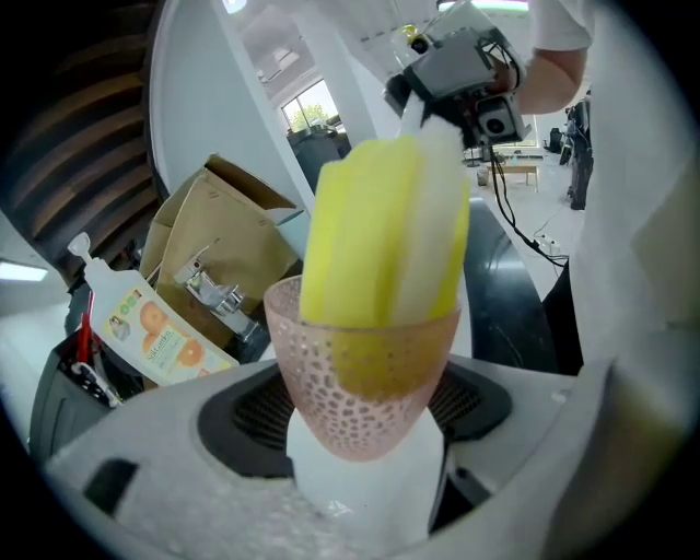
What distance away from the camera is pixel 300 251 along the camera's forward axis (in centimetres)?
37.6

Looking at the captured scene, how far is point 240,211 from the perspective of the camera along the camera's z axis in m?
0.29

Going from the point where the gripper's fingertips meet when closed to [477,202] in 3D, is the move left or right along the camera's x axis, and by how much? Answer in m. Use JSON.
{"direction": "right", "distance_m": 0.318}

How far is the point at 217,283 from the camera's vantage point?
0.903 feet

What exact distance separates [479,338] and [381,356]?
6.76 inches

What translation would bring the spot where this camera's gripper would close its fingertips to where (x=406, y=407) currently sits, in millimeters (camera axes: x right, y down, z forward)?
(12, -3, -58)

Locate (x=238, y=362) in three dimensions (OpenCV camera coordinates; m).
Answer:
(-0.203, 0.151, 0.240)

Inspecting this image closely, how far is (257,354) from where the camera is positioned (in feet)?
0.82

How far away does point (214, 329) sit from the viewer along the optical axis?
26.9 centimetres

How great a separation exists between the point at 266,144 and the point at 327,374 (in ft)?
3.09

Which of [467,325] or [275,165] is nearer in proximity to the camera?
[467,325]

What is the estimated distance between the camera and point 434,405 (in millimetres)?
67

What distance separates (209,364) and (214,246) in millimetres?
213

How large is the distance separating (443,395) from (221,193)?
410 millimetres

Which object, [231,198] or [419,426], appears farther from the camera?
[231,198]

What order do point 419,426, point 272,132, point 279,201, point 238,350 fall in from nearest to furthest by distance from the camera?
1. point 419,426
2. point 238,350
3. point 279,201
4. point 272,132

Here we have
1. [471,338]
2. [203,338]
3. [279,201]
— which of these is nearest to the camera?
[471,338]

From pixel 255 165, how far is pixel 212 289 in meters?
0.81

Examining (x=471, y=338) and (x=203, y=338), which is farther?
(x=203, y=338)

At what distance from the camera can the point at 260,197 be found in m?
0.37

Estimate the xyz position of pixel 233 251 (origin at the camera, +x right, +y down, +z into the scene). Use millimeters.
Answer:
(-249, -56, 298)

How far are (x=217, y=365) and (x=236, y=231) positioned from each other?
25.7 centimetres

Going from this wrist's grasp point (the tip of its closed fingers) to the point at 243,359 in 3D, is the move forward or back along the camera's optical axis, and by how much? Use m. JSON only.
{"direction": "forward", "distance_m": 0.133}

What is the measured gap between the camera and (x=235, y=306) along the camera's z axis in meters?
0.17

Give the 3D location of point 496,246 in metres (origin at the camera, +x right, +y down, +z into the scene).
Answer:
(0.242, -0.053, 0.227)

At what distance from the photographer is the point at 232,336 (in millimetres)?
300

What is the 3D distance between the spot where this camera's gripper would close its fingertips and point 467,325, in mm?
135
